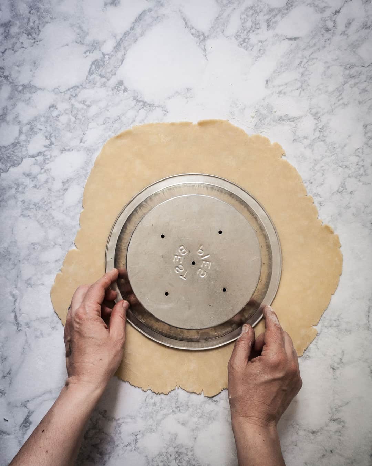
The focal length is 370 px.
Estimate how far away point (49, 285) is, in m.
0.521
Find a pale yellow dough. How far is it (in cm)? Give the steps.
Position in the image: (236, 166)
Endpoints: (95, 164), (320, 316)
Span in the image = √((320 - 95)² + (316 - 164)²) = 272 px
Actual span ≈ 36.5 cm
Distance = focal length · actual span / span in the image = 370 · 36.5 / 272 = 49.7 cm
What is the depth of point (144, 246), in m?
0.497
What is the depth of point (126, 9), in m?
0.533
